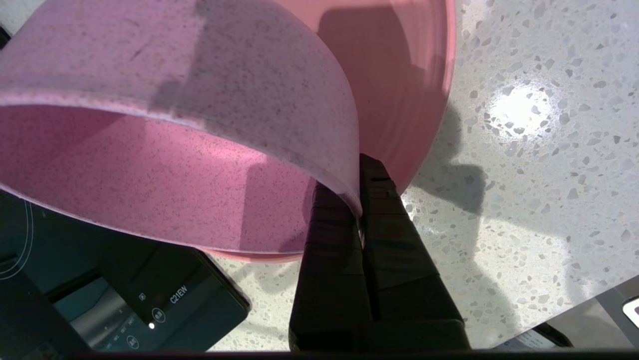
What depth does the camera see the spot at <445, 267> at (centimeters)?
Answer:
Estimated at 17.4 centimeters.
